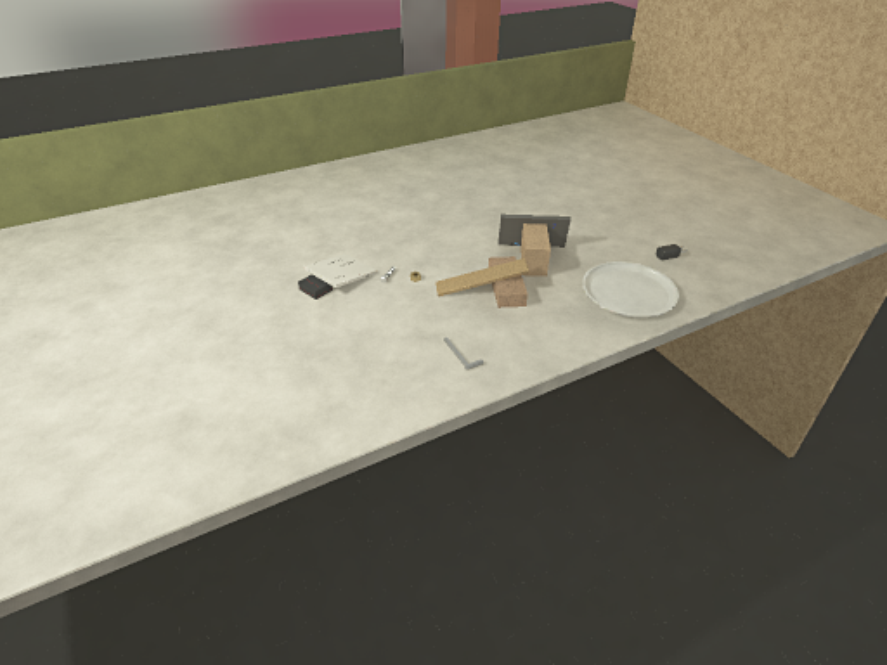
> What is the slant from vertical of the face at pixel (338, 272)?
79 deg
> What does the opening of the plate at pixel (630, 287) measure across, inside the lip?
162 mm
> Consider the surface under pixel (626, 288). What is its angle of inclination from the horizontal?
0 deg
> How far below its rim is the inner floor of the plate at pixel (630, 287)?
10 mm
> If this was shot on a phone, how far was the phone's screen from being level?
51 deg
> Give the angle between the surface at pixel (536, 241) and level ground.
2 deg
